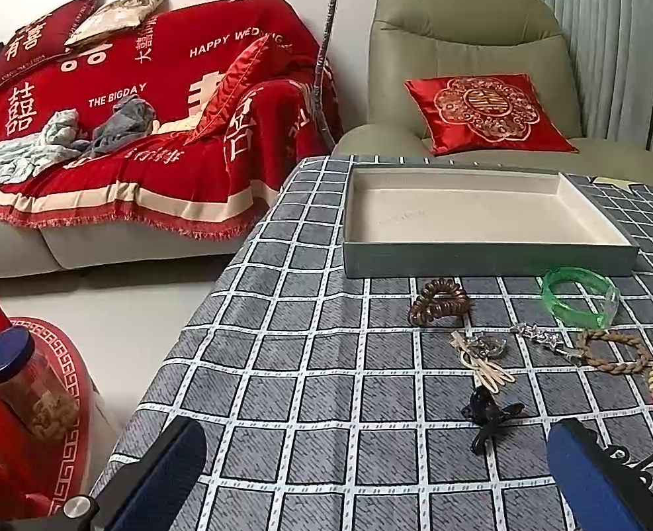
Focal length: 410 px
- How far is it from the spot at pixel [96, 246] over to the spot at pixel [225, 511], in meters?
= 1.271
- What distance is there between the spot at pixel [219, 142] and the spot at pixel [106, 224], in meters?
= 0.445
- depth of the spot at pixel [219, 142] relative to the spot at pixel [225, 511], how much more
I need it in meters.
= 0.917
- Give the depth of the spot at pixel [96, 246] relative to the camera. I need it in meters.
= 1.216
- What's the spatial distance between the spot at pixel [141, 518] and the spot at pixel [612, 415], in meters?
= 0.264
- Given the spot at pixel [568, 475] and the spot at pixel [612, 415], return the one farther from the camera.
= spot at pixel [612, 415]
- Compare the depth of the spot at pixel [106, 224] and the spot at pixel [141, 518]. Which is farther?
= spot at pixel [106, 224]
